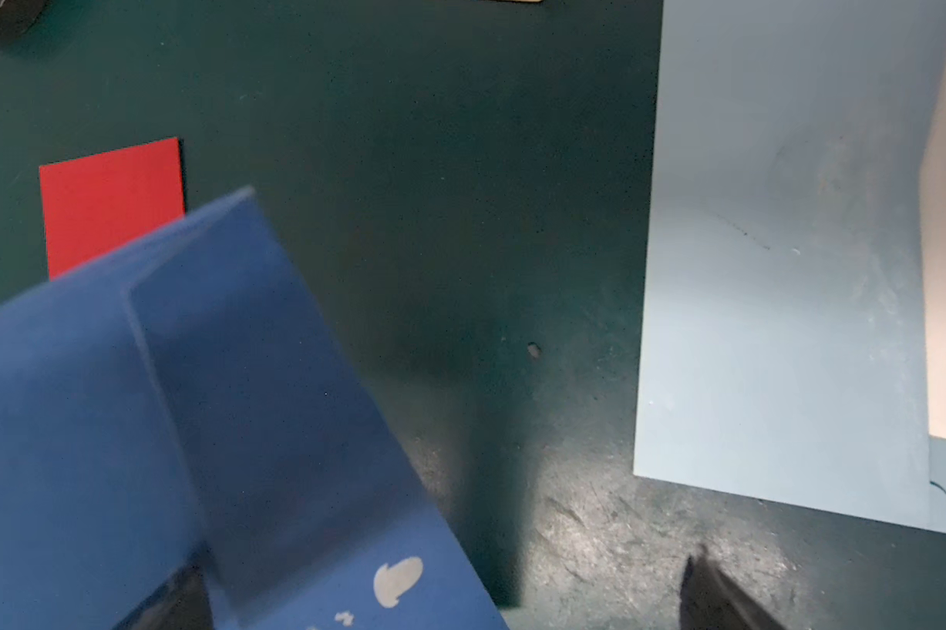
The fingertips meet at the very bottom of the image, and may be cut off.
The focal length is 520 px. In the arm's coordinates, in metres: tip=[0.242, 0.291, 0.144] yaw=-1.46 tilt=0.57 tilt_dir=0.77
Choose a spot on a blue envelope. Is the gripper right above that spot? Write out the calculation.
Blue envelope: at (142, 423)
Going straight down, the gripper lands at: (548, 428)
Gap right in the image ≈ -0.040 m
Gap up in the image ≈ 0.034 m
Image right, in the arm's axes = (cos(yaw), sin(yaw)) = (cos(-1.46), sin(-1.46)) = (0.111, -0.994)
Image up, in the arm's axes = (-sin(yaw), cos(yaw)) = (0.994, 0.111)
Move = gap right · image right + gap up · image up = -0.040 · (0.111, -0.994) + 0.034 · (0.994, 0.111) = (0.029, 0.044) m
Goal = tip + move = (0.242, 0.291) + (0.029, 0.044) = (0.271, 0.335) m
Distance to move = √(0.029² + 0.044²) = 0.053 m
Lined up (within 0.02 m)? 0.053 ≥ 0.02, so no
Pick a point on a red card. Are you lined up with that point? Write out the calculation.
Red card: at (111, 195)
Going straight down, the gripper lands at: (548, 428)
Gap right in the image ≈ -0.247 m
Gap up in the image ≈ 0.103 m
Image right, in the arm's axes = (cos(yaw), sin(yaw)) = (cos(-1.46), sin(-1.46)) = (0.111, -0.994)
Image up, in the arm's axes = (-sin(yaw), cos(yaw)) = (0.994, 0.111)
Move = gap right · image right + gap up · image up = -0.247 · (0.111, -0.994) + 0.103 · (0.994, 0.111) = (0.075, 0.257) m
Goal = tip + move = (0.242, 0.291) + (0.075, 0.257) = (0.317, 0.548) m
Distance to move = √(0.075² + 0.257²) = 0.268 m
Lined up (within 0.02 m)? 0.268 ≥ 0.02, so no
